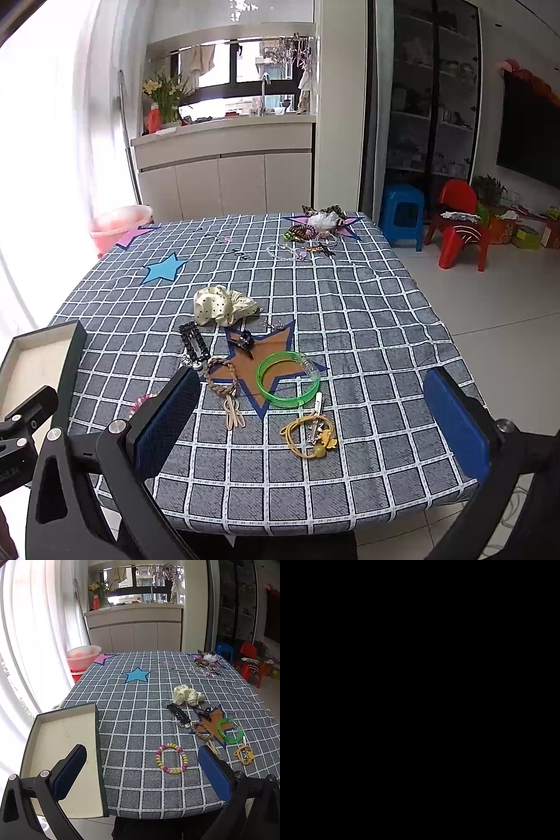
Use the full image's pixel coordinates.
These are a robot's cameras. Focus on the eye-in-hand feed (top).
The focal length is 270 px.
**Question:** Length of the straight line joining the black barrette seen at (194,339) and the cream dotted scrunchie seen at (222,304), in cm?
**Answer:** About 7.1 cm, straight-line.

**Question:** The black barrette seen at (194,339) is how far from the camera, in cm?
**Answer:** Approximately 35.9 cm.

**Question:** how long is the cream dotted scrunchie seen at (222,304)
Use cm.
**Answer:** My estimate is 10.2 cm.

